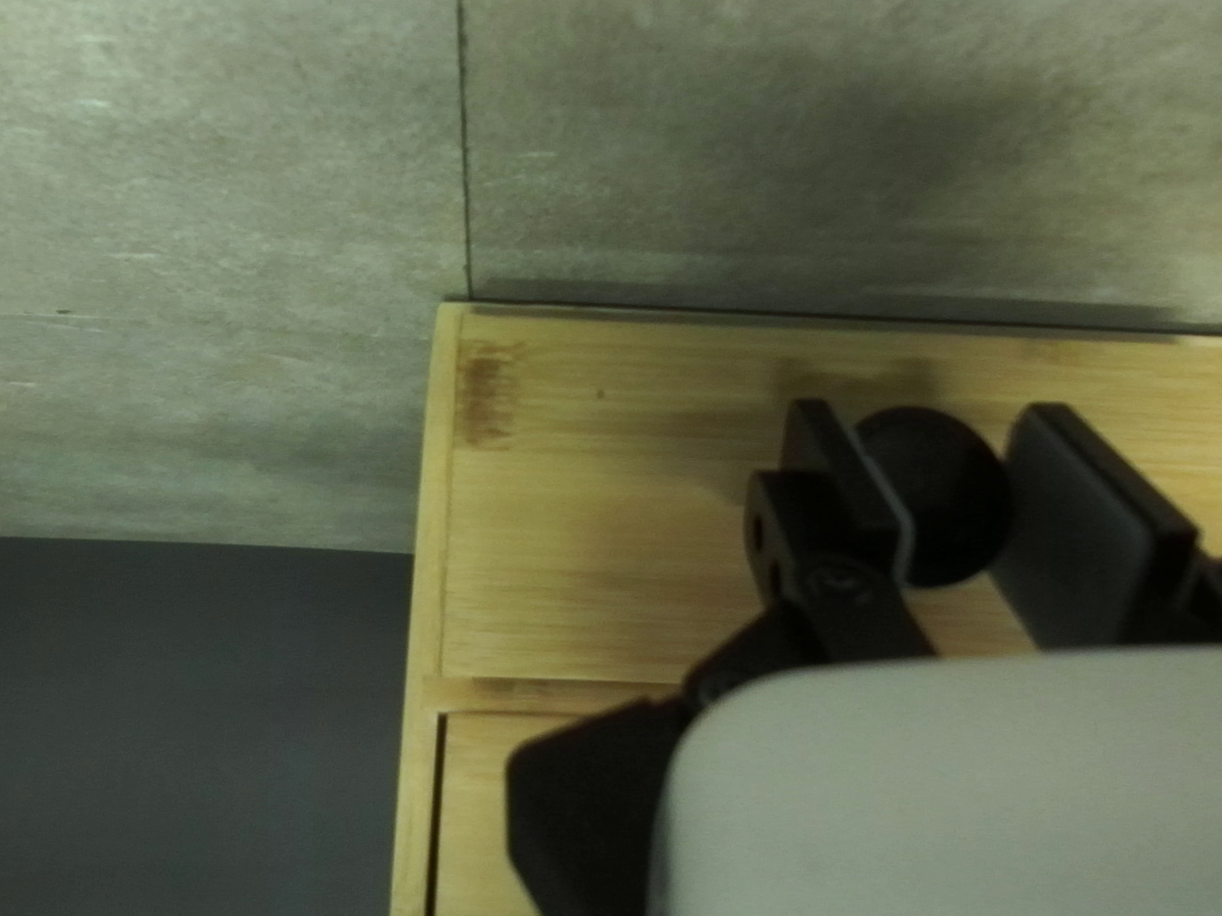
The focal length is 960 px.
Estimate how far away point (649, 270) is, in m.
0.195
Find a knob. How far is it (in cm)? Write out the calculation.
Position in the image: (940, 494)
Edges: (915, 407), (972, 575)
Apparent size = sqrt((972 - 915)**2 + (575 - 407)**2) = 177 px
Real size ~ 2.9 cm
Distance from the camera = focal length * real size / apparent size = 960 * 2.9 / 177 = 15.7 cm
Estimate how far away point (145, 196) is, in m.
0.174
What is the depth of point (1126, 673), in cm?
7.9
